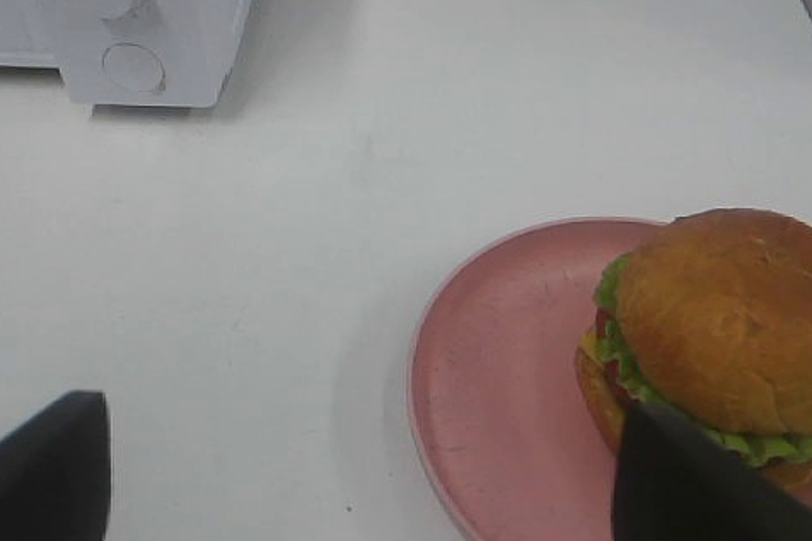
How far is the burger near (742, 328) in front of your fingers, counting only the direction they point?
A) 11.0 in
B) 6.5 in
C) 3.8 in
B)
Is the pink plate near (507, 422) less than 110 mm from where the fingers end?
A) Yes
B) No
B)
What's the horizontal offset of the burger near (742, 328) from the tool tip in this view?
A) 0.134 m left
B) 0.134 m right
B)
